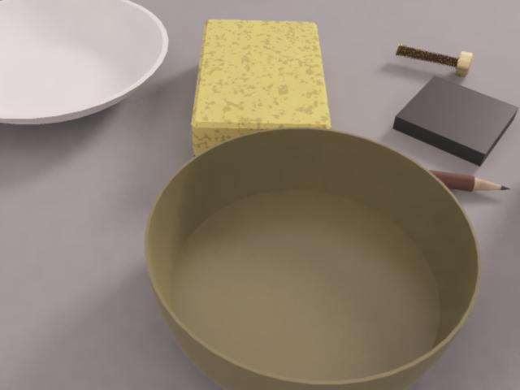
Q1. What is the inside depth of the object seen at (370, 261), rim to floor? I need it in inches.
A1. around 1.3 in

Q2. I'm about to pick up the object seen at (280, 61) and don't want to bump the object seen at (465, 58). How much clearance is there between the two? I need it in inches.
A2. around 2.1 in

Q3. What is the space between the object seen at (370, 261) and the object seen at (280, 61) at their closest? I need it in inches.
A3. around 0.6 in

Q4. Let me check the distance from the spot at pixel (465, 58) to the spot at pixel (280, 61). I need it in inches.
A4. around 4.7 in

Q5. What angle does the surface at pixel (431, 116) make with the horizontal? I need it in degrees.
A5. around 0°

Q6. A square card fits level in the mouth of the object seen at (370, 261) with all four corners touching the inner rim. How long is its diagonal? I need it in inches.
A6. around 4.8 in

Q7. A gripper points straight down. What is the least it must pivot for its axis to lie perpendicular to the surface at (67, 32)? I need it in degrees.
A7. around 29°

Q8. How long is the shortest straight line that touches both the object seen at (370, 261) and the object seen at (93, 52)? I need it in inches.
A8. around 3.0 in

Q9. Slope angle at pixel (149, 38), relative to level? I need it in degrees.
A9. around 45°

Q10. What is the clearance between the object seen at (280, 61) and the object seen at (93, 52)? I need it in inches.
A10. around 0.8 in

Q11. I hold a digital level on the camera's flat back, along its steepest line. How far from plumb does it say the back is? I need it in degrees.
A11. around 45°

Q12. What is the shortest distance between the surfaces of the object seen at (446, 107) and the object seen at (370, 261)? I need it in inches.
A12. around 2.6 in

